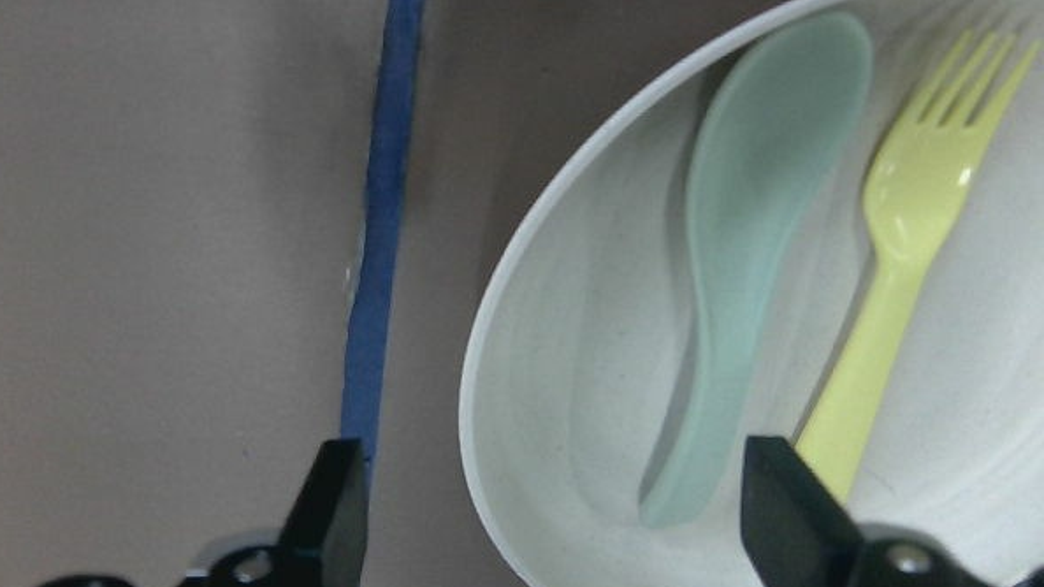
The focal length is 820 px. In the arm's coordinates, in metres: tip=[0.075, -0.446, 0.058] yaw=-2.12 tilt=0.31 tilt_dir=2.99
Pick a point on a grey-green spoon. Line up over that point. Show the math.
Grey-green spoon: pixel (781, 118)
Spot straight below the gripper: (516, 319)
Gap right in the image ≈ 0.064 m
Gap up in the image ≈ 0.049 m
Image right, in the arm's axes = (cos(yaw), sin(yaw)) = (cos(-2.12), sin(-2.12)) = (-0.522, -0.853)
Image up, in the arm's axes = (-sin(yaw), cos(yaw)) = (0.853, -0.522)
Move = gap right × image right + gap up × image up = 0.064 × (-0.522, -0.853) + 0.049 × (0.853, -0.522) = (0.008, -0.080) m
Target = tip + move = (0.075, -0.446) + (0.008, -0.080) = (0.083, -0.526) m
Distance to move = √(0.008² + (-0.080)²) = 0.080 m
Lined up already (within 0.02 m)? 0.080 ≥ 0.02, so no
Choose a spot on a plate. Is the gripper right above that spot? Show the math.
Plate: pixel (580, 338)
Spot straight below the gripper: (516, 319)
Gap right in the image ≈ 0.018 m
Gap up in the image ≈ -0.008 m
Image right, in the arm's axes = (cos(yaw), sin(yaw)) = (cos(-2.12), sin(-2.12)) = (-0.522, -0.853)
Image up, in the arm's axes = (-sin(yaw), cos(yaw)) = (0.853, -0.522)
Move = gap right × image right + gap up × image up = 0.018 × (-0.522, -0.853) + (-0.008) × (0.853, -0.522) = (-0.016, -0.011) m
Target = tip + move = (0.075, -0.446) + (-0.016, -0.011) = (0.059, -0.457) m
Distance to move = √((-0.016)² + (-0.011)²) = 0.019 m
Lined up (within 0.02 m)? 0.019 < 0.02, so yes
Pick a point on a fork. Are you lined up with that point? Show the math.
Fork: pixel (928, 157)
Spot straight below the gripper: (516, 319)
Gap right in the image ≈ 0.096 m
Gap up in the image ≈ 0.041 m
Image right, in the arm's axes = (cos(yaw), sin(yaw)) = (cos(-2.12), sin(-2.12)) = (-0.522, -0.853)
Image up, in the arm's axes = (-sin(yaw), cos(yaw)) = (0.853, -0.522)
Move = gap right × image right + gap up × image up = 0.096 × (-0.522, -0.853) + 0.041 × (0.853, -0.522) = (-0.015, -0.103) m
Target = tip + move = (0.075, -0.446) + (-0.015, -0.103) = (0.060, -0.549) m
Distance to move = √((-0.015)² + (-0.103)²) = 0.104 m
Lined up (within 0.02 m)? 0.104 ≥ 0.02, so no
